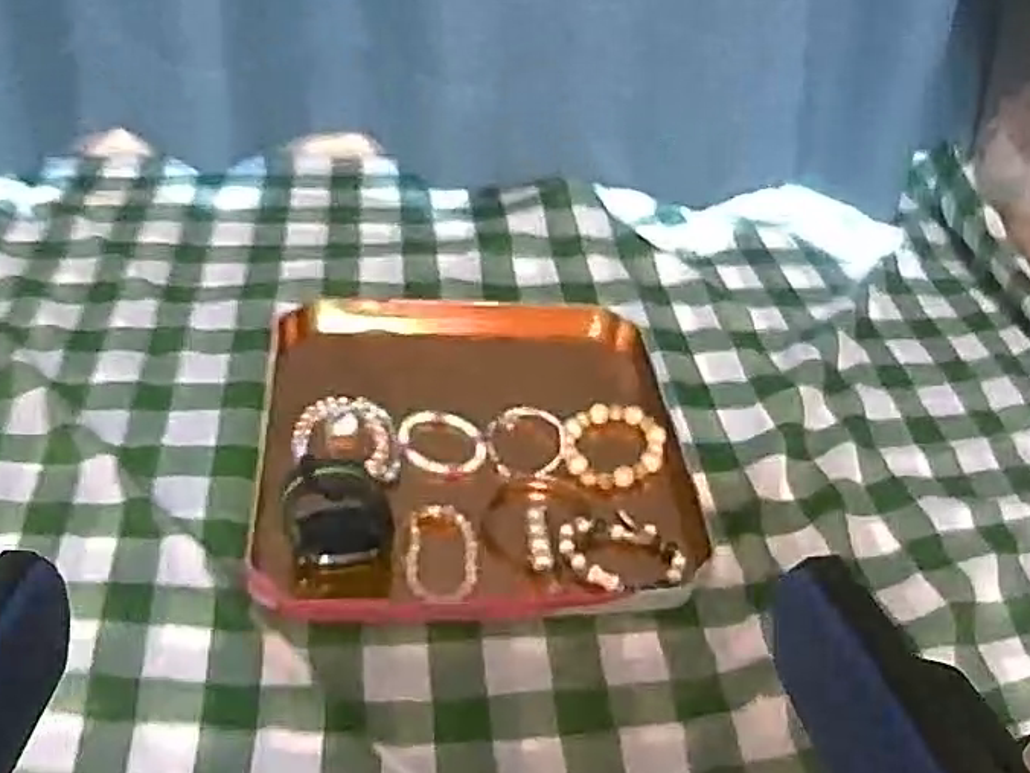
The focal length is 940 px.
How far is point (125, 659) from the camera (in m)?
0.434
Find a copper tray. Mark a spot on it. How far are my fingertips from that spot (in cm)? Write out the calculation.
Where the fingertips would meet: pixel (415, 540), depth ≈ 13.1 cm
Copper tray: pixel (476, 360), depth ≈ 64.3 cm
Forward = object depth - fingertip depth = 64.3 - 13.1 = 51.2 cm
Right of the fingertips ≈ 4.1 cm
Down from the fingertips ≈ 1.0 cm
Straight-line distance = √(forward² + right² + down²) = √(51.2² + 4.1² + 1.0²) = 51.4 cm
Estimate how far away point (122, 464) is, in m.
0.529
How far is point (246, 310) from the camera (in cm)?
67.1
